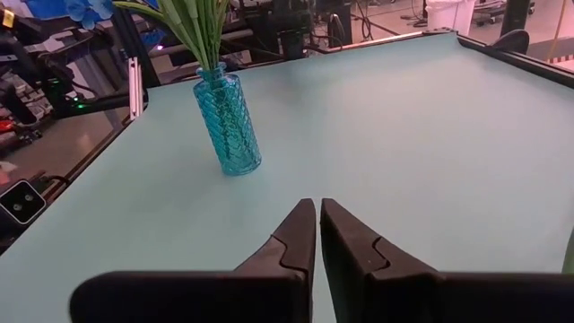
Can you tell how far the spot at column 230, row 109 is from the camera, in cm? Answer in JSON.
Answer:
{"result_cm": 32.3}
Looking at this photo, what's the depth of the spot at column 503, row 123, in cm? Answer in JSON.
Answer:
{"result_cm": 34.6}
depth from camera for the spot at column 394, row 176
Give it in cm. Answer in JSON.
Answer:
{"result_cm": 30.4}
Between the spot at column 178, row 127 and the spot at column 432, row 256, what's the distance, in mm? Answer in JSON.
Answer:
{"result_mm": 434}
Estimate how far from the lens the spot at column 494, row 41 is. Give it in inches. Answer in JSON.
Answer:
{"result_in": 21.0}
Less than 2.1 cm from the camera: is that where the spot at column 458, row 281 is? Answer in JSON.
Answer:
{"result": false}
